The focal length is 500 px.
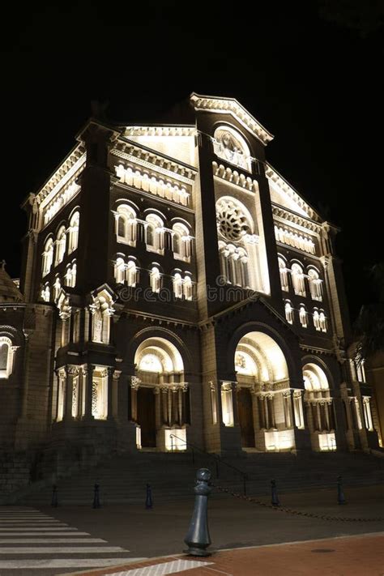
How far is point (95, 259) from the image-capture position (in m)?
28.7

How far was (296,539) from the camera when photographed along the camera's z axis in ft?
28.1

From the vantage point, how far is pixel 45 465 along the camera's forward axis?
2392 cm

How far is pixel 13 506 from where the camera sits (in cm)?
1970

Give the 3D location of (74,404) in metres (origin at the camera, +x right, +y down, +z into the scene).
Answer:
(-6.08, 6.02, 25.62)

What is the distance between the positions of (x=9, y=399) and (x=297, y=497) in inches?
617

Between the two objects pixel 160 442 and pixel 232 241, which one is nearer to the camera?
pixel 160 442

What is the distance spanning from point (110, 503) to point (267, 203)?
89.6 feet

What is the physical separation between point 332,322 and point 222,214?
43.0 feet

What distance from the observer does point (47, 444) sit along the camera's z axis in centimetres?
2614

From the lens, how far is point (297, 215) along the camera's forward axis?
42.8 m

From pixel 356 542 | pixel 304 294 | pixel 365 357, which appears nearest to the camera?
pixel 356 542

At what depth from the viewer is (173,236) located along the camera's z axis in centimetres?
3447

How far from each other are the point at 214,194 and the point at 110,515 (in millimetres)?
26036

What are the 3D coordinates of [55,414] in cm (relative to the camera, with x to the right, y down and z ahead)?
(-723, 669, 2631)

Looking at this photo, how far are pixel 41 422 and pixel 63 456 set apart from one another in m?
4.14

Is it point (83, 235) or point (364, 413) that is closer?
point (83, 235)

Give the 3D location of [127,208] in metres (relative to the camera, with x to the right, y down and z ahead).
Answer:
(-4.20, -5.17, 32.38)

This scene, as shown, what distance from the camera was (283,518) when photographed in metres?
12.3

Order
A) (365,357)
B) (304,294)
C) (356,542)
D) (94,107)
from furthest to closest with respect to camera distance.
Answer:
(304,294), (94,107), (365,357), (356,542)

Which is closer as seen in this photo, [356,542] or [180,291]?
[356,542]

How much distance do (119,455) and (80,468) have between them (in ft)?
6.96

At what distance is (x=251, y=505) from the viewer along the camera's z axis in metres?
16.7
